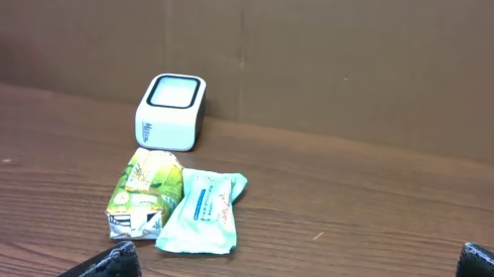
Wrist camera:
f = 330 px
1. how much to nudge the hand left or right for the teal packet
It's 9.8 centimetres left.
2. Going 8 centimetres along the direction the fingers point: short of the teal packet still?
Yep.
